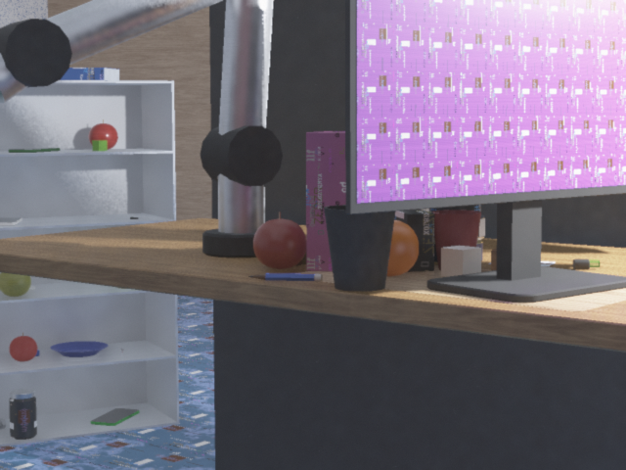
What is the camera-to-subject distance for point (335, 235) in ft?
4.812

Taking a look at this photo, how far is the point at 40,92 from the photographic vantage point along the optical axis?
332.2cm

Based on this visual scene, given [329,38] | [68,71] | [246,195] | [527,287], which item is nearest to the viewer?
[527,287]

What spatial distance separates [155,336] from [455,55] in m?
2.217

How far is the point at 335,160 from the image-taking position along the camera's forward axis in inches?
64.21

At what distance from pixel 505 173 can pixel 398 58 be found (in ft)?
0.725

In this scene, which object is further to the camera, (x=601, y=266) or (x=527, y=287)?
(x=601, y=266)

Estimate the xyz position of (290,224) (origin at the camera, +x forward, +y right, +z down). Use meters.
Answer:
(1.663, -0.032, -0.014)

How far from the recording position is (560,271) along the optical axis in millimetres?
1567

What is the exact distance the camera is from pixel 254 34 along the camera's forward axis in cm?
180.8

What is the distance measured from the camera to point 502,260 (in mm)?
1495

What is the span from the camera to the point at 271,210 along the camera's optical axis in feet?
7.978

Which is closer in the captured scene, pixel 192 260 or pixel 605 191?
pixel 605 191

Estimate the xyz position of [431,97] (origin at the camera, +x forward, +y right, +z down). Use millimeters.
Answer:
(1360, 134, -155)

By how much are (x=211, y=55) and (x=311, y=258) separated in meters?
0.956

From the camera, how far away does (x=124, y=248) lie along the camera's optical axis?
194.9 cm

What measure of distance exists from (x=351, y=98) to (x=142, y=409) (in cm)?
233.1
